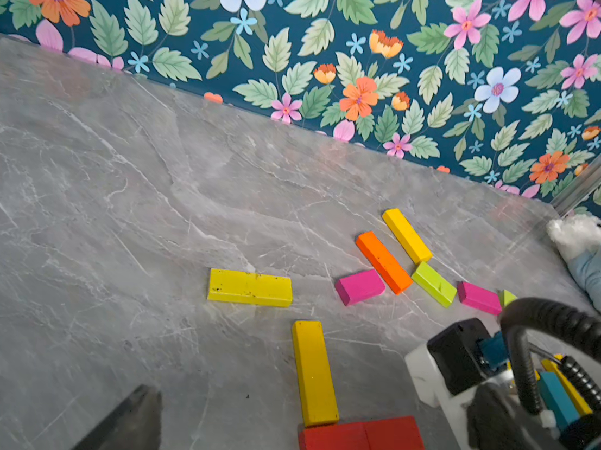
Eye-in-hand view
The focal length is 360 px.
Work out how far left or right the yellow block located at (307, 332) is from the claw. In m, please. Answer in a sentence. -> Relative to the jaws, the side-to-side position of the yellow block located at (307, 332) is 0.018 m left.
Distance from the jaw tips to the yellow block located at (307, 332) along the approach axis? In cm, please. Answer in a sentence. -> The yellow block located at (307, 332) lies ahead of the gripper tips, along the gripper axis, by 21.2 cm.
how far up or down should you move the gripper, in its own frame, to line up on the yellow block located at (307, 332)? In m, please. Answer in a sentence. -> The TCP, moving up or down in gripper coordinates to center on the yellow block located at (307, 332), needs to go 0.199 m down.
